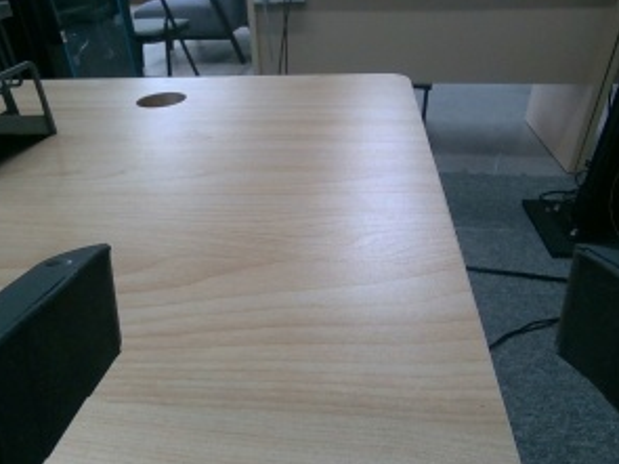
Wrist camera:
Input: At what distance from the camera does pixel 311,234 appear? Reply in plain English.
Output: Pixel 311,234 has a depth from the camera of 24.5 cm.
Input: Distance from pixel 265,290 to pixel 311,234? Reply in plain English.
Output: A straight line from pixel 311,234 to pixel 265,290 would be 5.0 cm long.
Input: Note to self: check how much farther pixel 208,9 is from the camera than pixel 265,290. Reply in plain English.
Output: The camera's distance to pixel 208,9 is greater than its distance to pixel 265,290 by 265.8 cm.
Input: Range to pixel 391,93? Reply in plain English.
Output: The distance from the camera to pixel 391,93 is 44.3 cm.
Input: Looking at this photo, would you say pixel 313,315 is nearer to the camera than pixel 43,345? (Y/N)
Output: N
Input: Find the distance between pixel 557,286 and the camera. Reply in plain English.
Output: Relative to the camera, pixel 557,286 sits at a depth of 118.5 cm.
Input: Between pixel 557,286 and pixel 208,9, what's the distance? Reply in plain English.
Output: A string stretched from pixel 557,286 to pixel 208,9 would measure 262.3 cm.
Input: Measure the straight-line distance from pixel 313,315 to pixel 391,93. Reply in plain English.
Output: distance from pixel 313,315 to pixel 391,93 is roughly 31.1 cm
